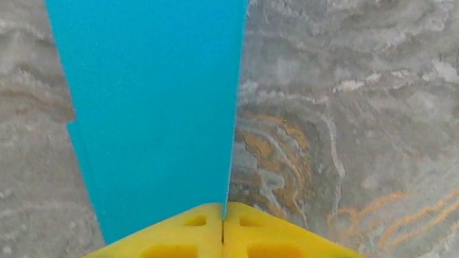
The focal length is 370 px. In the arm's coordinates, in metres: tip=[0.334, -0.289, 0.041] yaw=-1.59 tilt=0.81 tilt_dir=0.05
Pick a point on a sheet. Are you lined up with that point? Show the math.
Sheet: at (154, 19)
Going straight down, the gripper lands at: (226, 226)
Offset right in the picture ≈ -0.022 m
Offset up in the picture ≈ 0.066 m
Picture right, in the arm's axes = (cos(yaw), sin(yaw)) = (cos(-1.59), sin(-1.59)) = (-0.019, -1.000)
Picture up, in the arm's axes = (-sin(yaw), cos(yaw)) = (1.000, -0.019)
Move = offset right × picture right + offset up × picture up = -0.022 × (-0.019, -1.000) + 0.066 × (1.000, -0.019) = (0.066, 0.021) m
Target = tip + move = (0.334, -0.289) + (0.066, 0.021) = (0.400, -0.268) m
Length of the move = √(0.066² + 0.021²) = 0.069 m
Lined up (within 0.02 m)? 0.069 ≥ 0.02, so no
